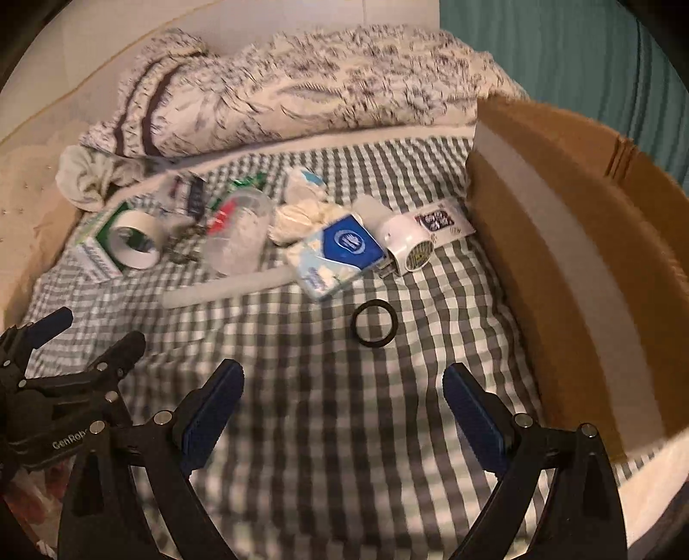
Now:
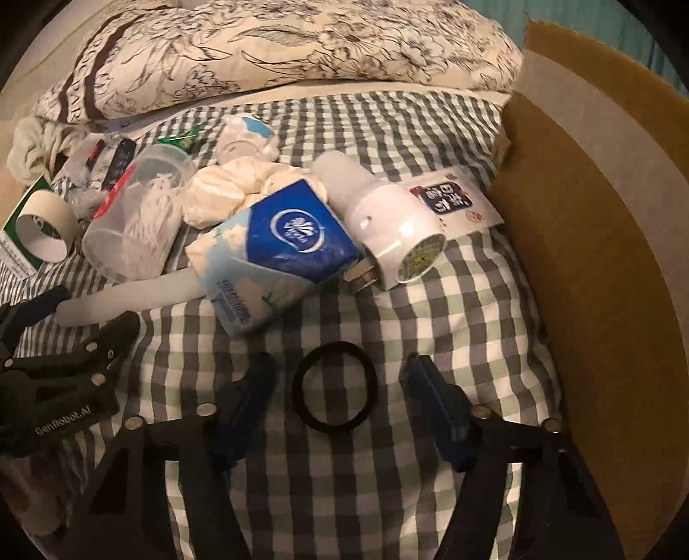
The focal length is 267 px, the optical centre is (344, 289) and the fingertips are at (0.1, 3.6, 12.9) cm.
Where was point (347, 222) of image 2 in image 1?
[376, 236]
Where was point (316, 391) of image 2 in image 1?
[364, 326]
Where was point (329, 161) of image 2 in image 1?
[361, 201]
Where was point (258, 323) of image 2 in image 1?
[330, 291]
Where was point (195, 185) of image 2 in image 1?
[280, 216]
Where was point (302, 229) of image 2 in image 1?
[353, 241]
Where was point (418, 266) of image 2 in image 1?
[418, 260]
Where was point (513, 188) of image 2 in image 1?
[479, 211]
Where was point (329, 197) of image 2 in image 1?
[364, 224]
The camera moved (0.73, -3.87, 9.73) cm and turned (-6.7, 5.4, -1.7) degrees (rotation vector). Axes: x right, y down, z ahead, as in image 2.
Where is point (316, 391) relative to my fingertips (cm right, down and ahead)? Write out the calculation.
Same point in image 1: (364, 326)
Lens distortion: small
Corrected for the turn = (364, 326) rotated by (6.7, -5.4, 1.7) degrees = (338, 295)
Shift in y = 295 − 391 = -96 px
Pixels from centre = 295 − 289 = 6 px
Depth = (focal length × move down − pixels from centre × move ahead) ÷ shift = (267 × (-3.87) − 6 × 9.73) ÷ (-96) = (-1033.29 − 58.38) ÷ (-96) = -1091.67 ÷ (-96) = 11.4 cm
Right of the camera ≈ -1.3 cm
Down from the camera ≈ 4.6 cm
Offset = (right, down, depth) − fingertips = (-1.3, 4.6, 11.4) − (0.1, 3.6, 12.9) = (-1.4, 1.0, -1.5) cm
Between the fingers? yes
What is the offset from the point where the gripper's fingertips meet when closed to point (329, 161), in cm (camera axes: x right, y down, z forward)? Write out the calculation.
Same point in image 1: (361, 201)
Lens distortion: too large to triangulate
Depth ≈ 15.8 cm
Right of the camera ≈ -1.0 cm
Down from the camera ≈ -8.2 cm
Offset = (right, down, depth) − fingertips = (-1.0, -8.2, 15.8) − (0.1, 3.6, 12.9) = (-1.1, -11.8, 2.9) cm
Between the fingers? no
